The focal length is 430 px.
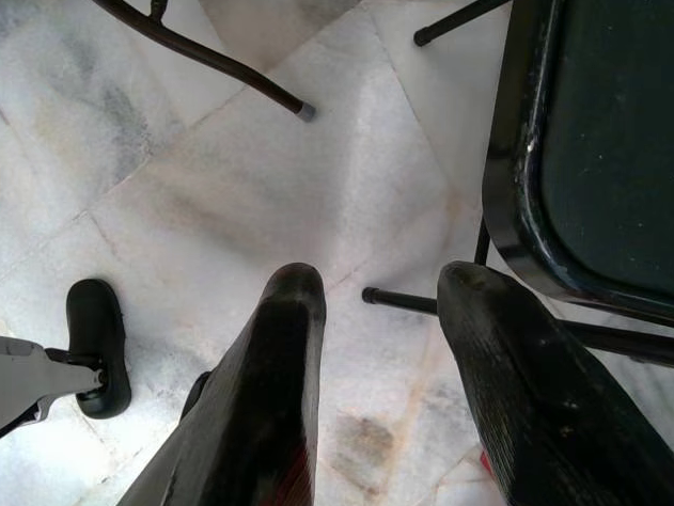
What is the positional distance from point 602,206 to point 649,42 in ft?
0.32

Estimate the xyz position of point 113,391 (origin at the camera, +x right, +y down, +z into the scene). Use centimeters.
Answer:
(-30.5, 18.9, 58.4)

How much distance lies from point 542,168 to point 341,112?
1.558ft

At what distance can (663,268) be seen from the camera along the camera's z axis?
0.23 meters

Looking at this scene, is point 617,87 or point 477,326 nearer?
point 477,326

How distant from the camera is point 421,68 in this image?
26.70 inches

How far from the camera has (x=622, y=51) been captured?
9.31 inches

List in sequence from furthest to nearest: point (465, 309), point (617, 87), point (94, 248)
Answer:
point (94, 248), point (617, 87), point (465, 309)

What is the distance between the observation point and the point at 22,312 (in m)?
0.62

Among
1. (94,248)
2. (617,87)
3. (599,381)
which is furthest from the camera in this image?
(94,248)

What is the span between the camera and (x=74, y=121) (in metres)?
0.64

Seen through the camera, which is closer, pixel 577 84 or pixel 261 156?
pixel 577 84

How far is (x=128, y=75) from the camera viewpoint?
2.118 ft

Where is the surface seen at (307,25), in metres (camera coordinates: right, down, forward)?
(-0.047, -0.358, 0.670)

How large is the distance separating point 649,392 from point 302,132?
2.246 feet

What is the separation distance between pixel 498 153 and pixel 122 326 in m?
0.57

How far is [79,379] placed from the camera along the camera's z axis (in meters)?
0.51

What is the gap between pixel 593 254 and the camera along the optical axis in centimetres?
23.1

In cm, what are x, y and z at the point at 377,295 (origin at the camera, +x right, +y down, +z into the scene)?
(5.8, 6.1, 62.2)

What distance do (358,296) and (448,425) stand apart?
0.24 meters

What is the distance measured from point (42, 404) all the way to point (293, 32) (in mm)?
600

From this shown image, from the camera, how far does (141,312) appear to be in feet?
2.06
